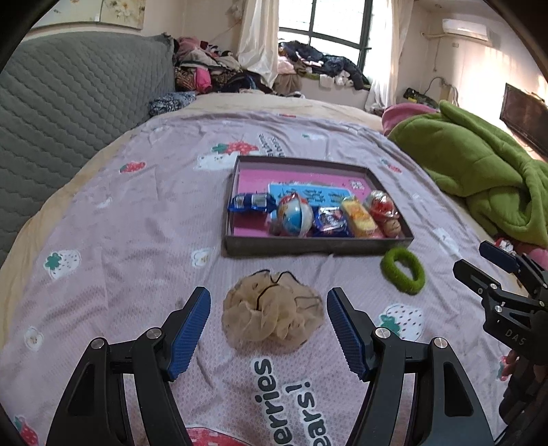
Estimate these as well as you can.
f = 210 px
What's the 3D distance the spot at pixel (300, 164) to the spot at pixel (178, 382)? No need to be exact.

approximately 43 cm

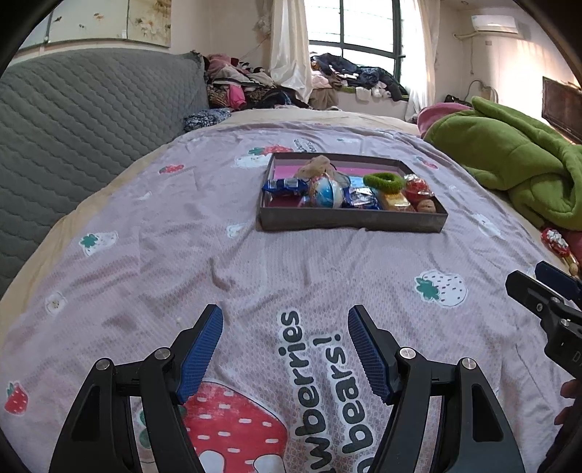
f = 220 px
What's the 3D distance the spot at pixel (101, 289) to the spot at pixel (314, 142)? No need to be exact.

approximately 63 cm

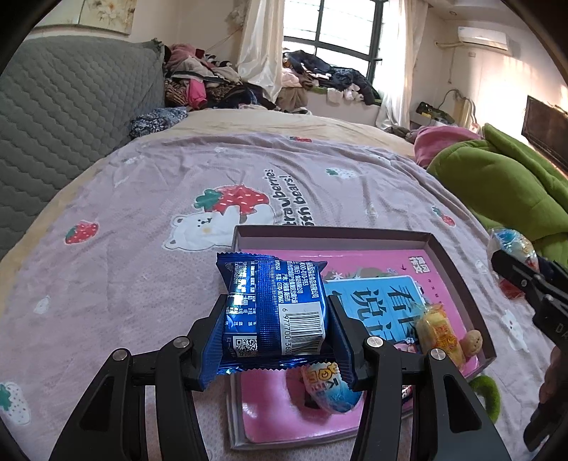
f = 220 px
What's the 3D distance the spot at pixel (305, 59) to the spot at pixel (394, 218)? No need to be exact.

approximately 280 cm

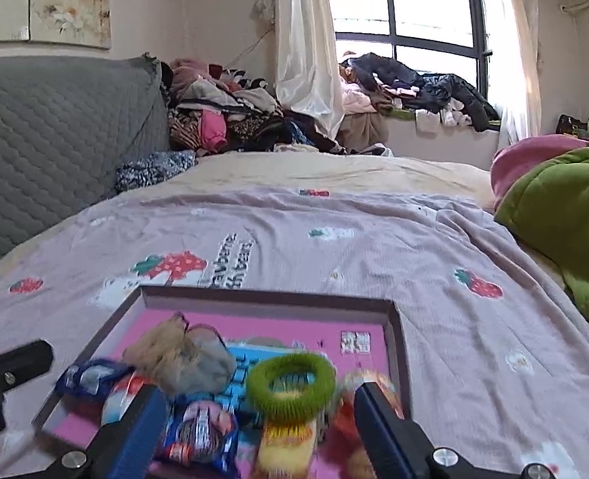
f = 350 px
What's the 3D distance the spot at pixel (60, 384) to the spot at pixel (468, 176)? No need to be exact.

approximately 130 cm

